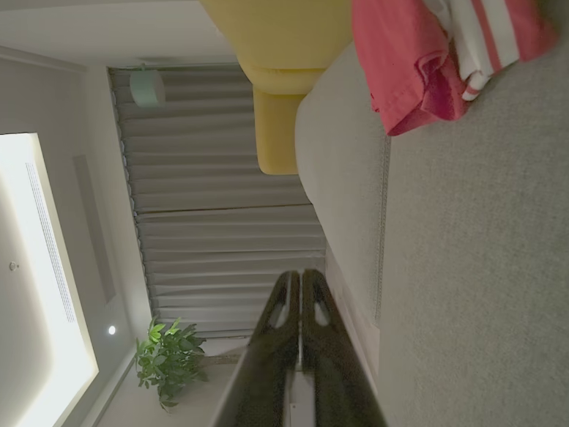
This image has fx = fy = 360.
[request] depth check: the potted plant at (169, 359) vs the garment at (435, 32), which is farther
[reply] The potted plant
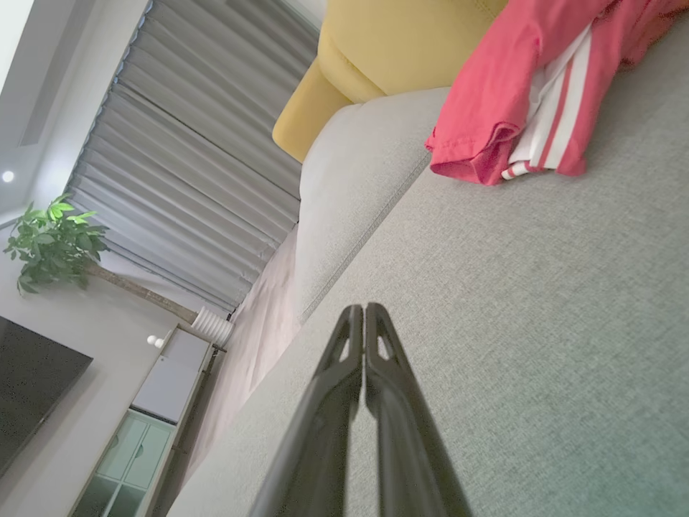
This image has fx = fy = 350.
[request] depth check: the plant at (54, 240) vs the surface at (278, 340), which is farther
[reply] The plant at (54, 240)
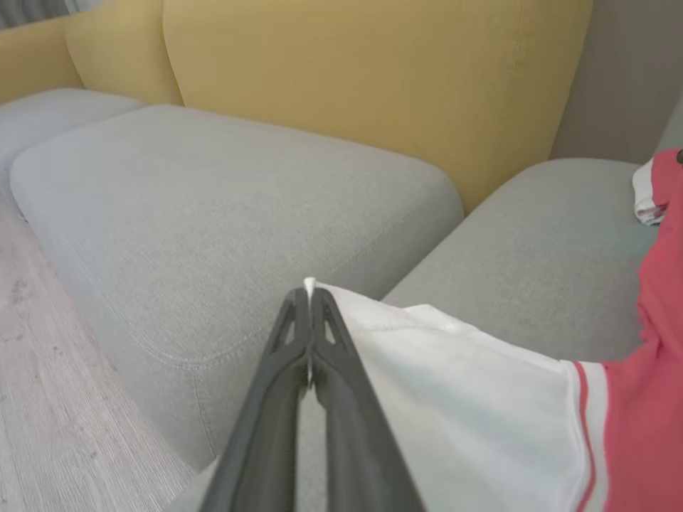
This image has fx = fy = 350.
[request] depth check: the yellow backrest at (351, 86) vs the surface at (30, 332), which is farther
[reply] The surface at (30, 332)
